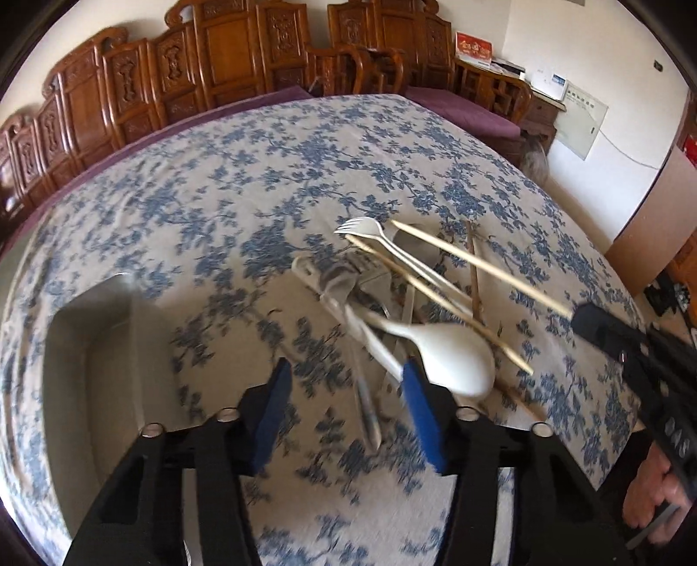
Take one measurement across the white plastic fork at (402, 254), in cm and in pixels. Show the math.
Physical size ≈ 11.8 cm
Edge pixels: (347, 221), (462, 291)
Size in pixels = √((462 − 347)² + (291 − 221)²) = 135 px
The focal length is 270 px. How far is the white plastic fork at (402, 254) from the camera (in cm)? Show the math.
Distance = focal length × physical size / size in pixels = 270 × 11.8 / 135 = 23.6 cm
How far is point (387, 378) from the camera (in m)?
0.173
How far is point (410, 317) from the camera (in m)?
0.193
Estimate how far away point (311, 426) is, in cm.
15.4
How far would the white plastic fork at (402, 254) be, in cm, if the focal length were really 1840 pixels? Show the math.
Distance = focal length × physical size / size in pixels = 1840 × 11.8 / 135 = 160.8 cm
